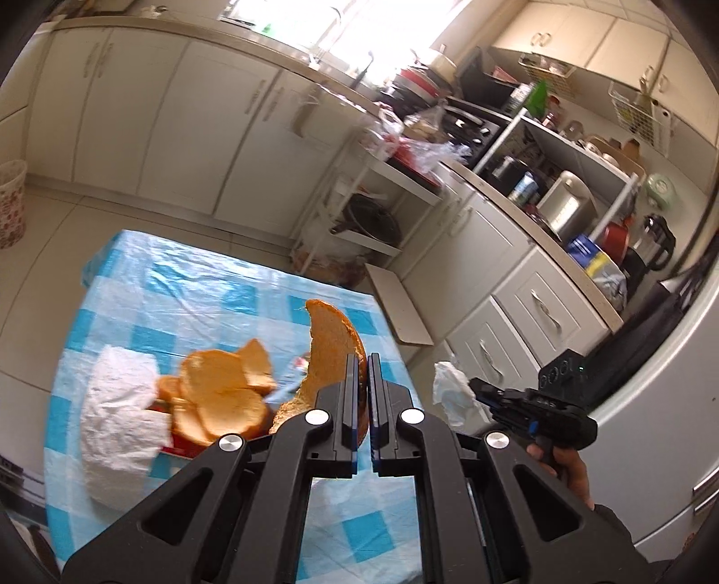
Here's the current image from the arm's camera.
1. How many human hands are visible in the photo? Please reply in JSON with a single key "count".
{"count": 1}
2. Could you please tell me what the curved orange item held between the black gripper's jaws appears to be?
A piece of orange peel
3. Camera-wise, the pan located at (369,220) or the blue-and-white checked table located at (216,292), which is closer?
The blue-and-white checked table
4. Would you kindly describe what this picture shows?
A black gripper holds a piece of orange peel above a table with a blue-and-white checked cover in a kitchen, while a person's hand holds another black gripper device gripping something white and crumpled.
